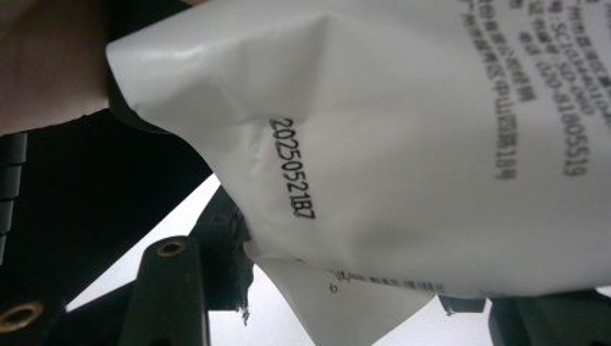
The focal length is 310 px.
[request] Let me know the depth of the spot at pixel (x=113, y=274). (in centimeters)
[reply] Estimated at 37.1 centimeters.
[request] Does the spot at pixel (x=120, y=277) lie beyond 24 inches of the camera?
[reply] No
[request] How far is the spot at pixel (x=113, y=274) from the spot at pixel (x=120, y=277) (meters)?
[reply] I get 0.016 meters.
